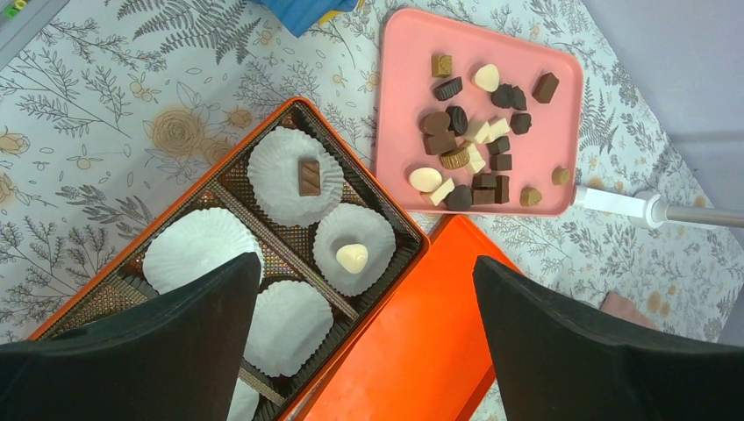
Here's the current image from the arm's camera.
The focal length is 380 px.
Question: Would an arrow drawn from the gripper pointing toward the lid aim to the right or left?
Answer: Right

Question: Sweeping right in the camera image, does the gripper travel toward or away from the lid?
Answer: Toward

